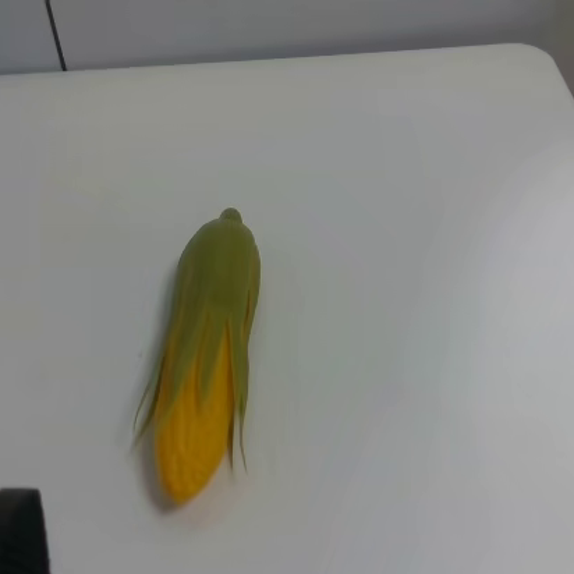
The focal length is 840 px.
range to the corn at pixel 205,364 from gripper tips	31.4 centimeters
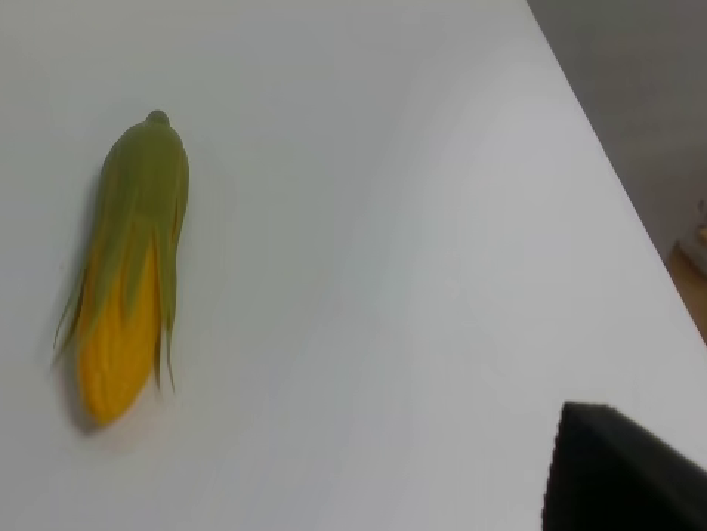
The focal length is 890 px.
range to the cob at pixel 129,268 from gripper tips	31.7 centimeters
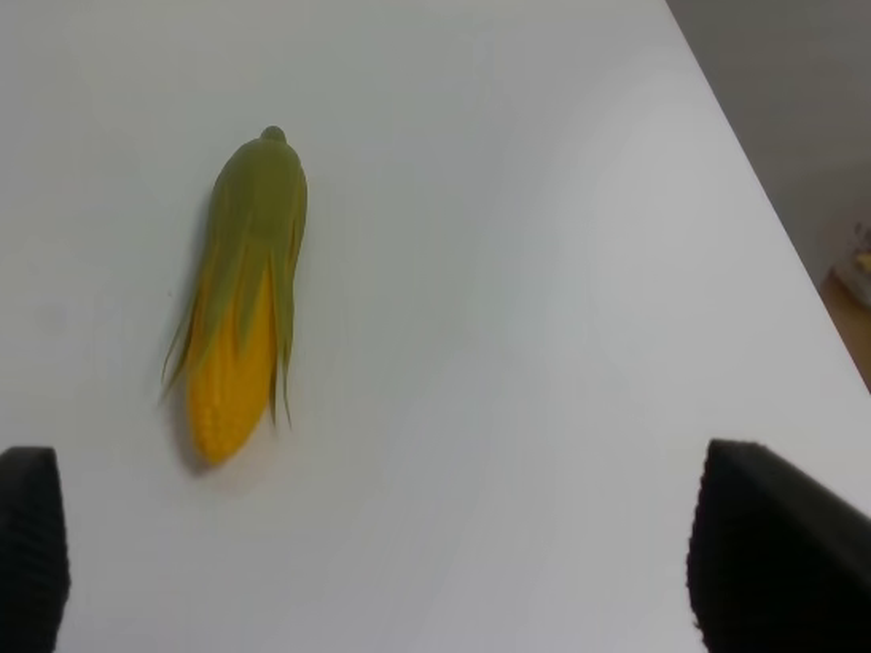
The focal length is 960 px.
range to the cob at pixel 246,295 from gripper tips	31.7 centimeters
